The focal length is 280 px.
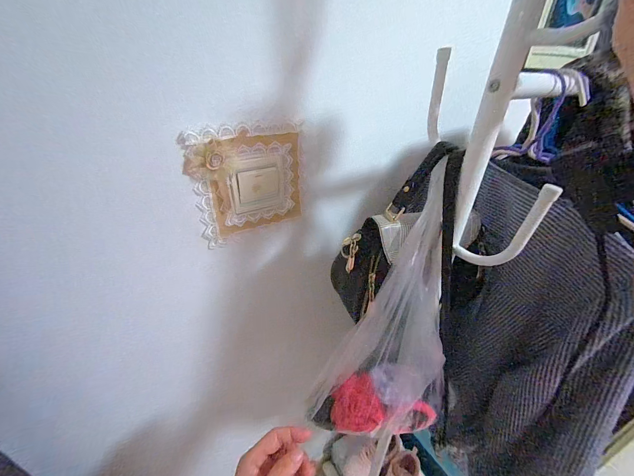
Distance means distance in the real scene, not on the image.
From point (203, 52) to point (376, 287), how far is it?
41.2 cm

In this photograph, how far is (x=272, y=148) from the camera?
0.431 metres

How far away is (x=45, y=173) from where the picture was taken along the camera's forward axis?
296 mm

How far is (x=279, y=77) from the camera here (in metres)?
0.404

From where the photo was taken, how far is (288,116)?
0.425m

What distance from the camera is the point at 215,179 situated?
1.295 ft

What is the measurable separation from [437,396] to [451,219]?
0.284m

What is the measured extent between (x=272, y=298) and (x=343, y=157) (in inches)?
16.28

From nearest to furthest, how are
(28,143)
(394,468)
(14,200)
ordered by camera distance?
(14,200) < (28,143) < (394,468)

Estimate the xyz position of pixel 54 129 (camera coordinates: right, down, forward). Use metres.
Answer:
(-0.298, -0.123, 0.313)

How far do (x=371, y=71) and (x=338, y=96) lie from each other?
0.200 ft

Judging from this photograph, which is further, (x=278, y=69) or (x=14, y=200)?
(x=278, y=69)

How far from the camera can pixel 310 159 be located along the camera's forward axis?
47.6 centimetres

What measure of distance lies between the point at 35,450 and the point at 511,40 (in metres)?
0.727

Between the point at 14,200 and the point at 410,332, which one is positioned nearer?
the point at 14,200

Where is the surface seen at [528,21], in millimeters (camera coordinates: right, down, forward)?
(184, -188, 240)

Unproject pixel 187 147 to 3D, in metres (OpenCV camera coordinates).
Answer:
(-0.170, -0.118, 0.362)

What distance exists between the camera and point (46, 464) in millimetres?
386

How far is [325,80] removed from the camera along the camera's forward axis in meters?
0.423

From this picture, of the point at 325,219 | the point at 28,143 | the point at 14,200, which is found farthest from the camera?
the point at 325,219

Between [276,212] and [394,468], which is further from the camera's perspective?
[394,468]

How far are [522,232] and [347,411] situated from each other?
1.135 ft

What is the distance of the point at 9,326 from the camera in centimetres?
26.1
